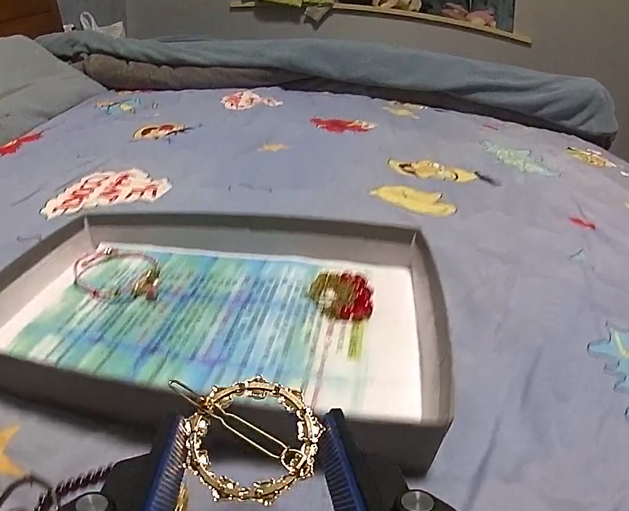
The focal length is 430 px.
Roughly how much farther back than the point at (x=515, y=357) is the point at (x=286, y=235)? Tell me briefly. -> 3.6 inches behind.
Roughly how much farther back than the point at (x=404, y=322) is the point at (x=283, y=275)? Tell me briefly. -> 1.9 inches behind.
Roughly how much farther back than the point at (x=76, y=475) is the point at (x=191, y=341)? Tell me briefly. -> 3.5 inches behind.
Find the depth of the point at (x=97, y=91). Tell me briefly. -> 44.3 inches or so.
